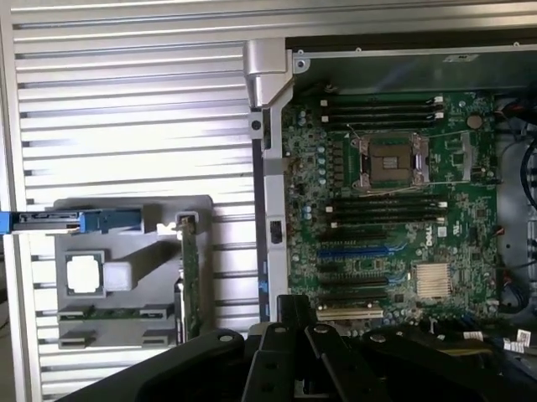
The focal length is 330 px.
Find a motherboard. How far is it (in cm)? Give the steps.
Position in the image: (392, 180)
Endpoints: (388, 95), (397, 322)
Apparent size = √((397 - 388)² + (322 - 95)²) = 227 px
Real size ≈ 30.3 cm
Depth = focal length × real size / apparent size = 330 × 30.3 / 227 = 44.0 cm
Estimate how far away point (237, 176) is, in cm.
45.6
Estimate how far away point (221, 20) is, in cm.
44.2
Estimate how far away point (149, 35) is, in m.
0.45
